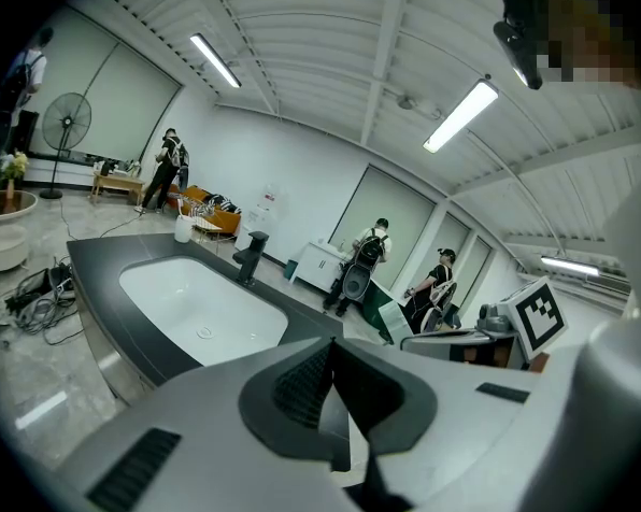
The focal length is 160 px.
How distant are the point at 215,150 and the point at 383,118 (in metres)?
3.500

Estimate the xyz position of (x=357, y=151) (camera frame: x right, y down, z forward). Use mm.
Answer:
(704, -2058, 2815)

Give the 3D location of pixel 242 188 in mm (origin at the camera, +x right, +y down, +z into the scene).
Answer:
(-1615, -1389, 3072)

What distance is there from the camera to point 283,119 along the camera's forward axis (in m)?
2.814

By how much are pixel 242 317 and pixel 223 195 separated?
3593mm

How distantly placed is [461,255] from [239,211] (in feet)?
15.632

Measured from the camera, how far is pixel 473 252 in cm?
279.4

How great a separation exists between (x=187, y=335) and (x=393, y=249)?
328.6cm

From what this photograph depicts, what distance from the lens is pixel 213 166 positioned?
3046 mm

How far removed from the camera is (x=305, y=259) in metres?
2.573

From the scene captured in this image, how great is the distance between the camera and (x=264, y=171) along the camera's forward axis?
2992mm

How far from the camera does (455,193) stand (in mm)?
2339

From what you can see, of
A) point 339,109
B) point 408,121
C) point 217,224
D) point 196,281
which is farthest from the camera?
point 217,224

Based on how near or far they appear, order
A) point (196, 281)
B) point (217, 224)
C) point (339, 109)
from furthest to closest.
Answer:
point (217, 224)
point (339, 109)
point (196, 281)

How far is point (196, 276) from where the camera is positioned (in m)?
0.491

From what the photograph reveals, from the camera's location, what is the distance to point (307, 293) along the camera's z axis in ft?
8.447

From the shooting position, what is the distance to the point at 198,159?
9.959 feet

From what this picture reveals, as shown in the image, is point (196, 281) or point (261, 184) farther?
point (261, 184)

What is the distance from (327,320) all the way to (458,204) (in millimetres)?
3536

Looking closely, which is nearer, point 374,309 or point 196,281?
point 196,281

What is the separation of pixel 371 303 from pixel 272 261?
201.6cm

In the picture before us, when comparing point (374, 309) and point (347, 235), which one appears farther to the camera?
point (347, 235)

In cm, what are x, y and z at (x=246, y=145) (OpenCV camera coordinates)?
(-158.4, -234.4, 294.2)
